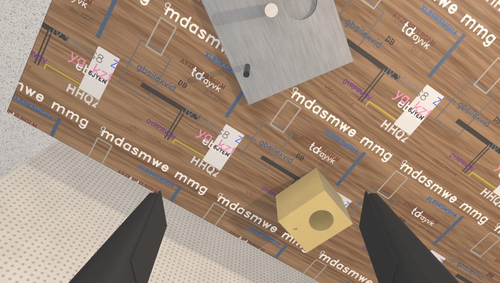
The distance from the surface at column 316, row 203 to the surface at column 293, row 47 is 20.9 cm.
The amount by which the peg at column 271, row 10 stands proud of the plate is 5.8 cm.
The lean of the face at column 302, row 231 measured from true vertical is 90°.
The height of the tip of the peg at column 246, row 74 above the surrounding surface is 5.5 cm.
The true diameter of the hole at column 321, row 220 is 3.4 cm.
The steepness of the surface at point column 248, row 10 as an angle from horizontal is 0°.
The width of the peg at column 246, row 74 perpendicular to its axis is 0.8 cm.
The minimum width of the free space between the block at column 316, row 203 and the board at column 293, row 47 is 13.3 cm.
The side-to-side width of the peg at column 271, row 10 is 1.5 cm.
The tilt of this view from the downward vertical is 22°.
